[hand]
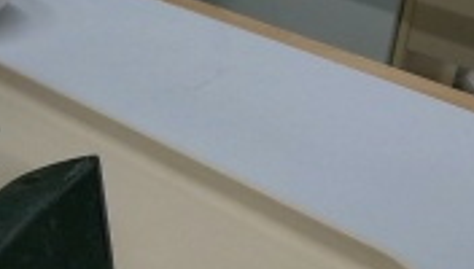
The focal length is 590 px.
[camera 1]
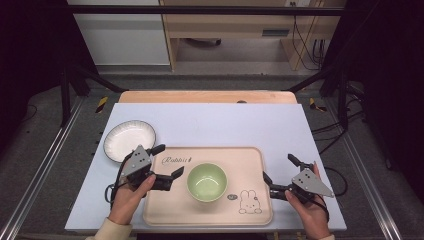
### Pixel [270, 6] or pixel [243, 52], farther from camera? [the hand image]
Pixel [270, 6].

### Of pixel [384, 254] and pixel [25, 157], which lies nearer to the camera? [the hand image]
Pixel [384, 254].

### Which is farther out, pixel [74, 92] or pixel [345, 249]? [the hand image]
Pixel [74, 92].

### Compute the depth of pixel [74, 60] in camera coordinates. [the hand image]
Around 44.9 cm.

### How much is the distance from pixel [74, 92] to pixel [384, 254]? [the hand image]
Around 23.8 cm.

